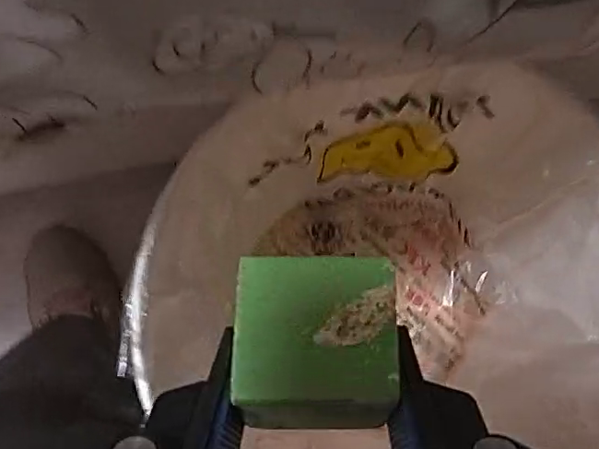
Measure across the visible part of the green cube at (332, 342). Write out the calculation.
True span: about 2.9 cm
Edge pixels: (233, 342), (396, 342)
Span in the image = 396 - 233 = 163 px
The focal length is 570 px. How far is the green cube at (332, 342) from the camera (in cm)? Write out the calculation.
Depth = focal length * true span / span in the image = 570 * 2.9 / 163 = 10.1 cm
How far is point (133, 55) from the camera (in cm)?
12.3
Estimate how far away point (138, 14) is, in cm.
10.3
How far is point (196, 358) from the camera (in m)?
0.282
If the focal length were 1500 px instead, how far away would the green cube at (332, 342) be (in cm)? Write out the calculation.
Depth = focal length * true span / span in the image = 1500 * 2.9 / 163 = 26.7 cm
